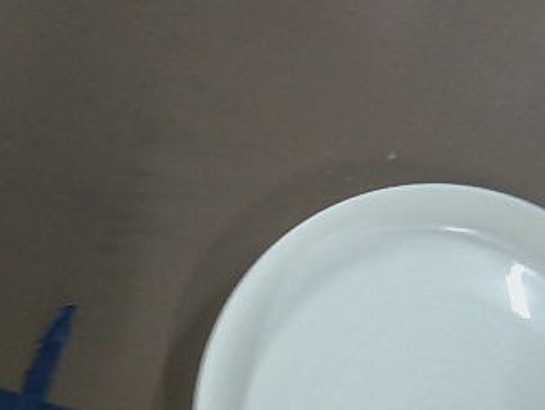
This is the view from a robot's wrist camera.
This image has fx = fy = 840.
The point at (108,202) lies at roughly 30.6 centimeters from the camera.
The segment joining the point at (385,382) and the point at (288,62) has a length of 12.8 centimeters.
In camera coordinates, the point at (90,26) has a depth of 32.1 centimeters.
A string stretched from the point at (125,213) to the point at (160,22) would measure 7.6 centimeters.
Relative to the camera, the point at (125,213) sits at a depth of 30.6 centimeters.
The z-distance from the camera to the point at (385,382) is 30.5 centimeters.
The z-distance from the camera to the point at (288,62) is 33.2 centimeters.
